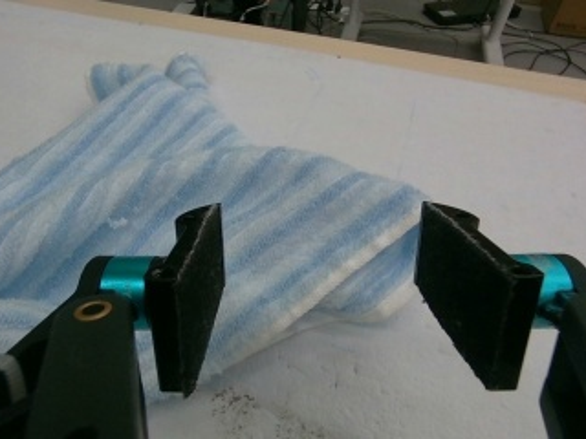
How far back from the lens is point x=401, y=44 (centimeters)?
approx. 173.7 cm
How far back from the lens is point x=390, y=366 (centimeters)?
approx. 16.6 cm
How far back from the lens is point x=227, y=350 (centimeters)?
approx. 15.9 cm
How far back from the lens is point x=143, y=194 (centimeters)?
approx. 20.2 cm
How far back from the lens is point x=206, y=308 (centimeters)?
approx. 8.4 cm
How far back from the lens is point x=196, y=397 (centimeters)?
approx. 15.5 cm
